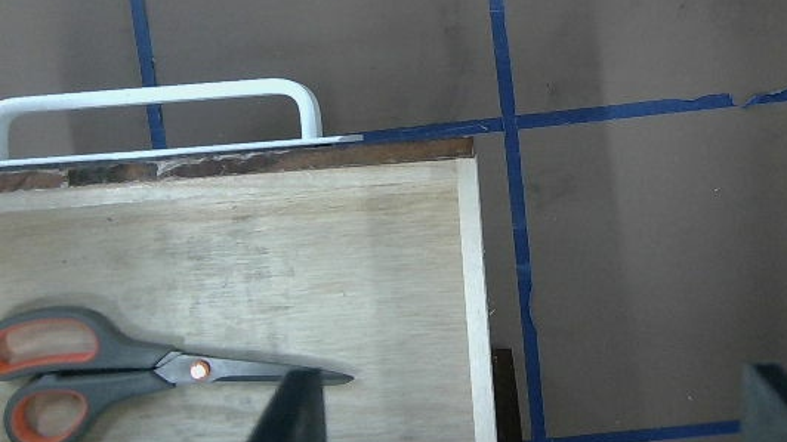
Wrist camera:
### Vertical misalignment, gripper frame, to the handle at (15, 107): how much and which way?
A. 0.053 meters up B. 0.053 meters down
A

### is the scissors on the gripper's right side
A. No B. Yes
A

### Does the blade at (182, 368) lie closer than 0.14 meters to the tips of the claw?
A. Yes B. No
B

### Relative to where the hand is now, is the handle at (15, 107) left or right?
A. right B. left
B

### What's the z-distance of the handle at (15, 107) from the camera?
A. 0.151 meters B. 0.331 meters
B

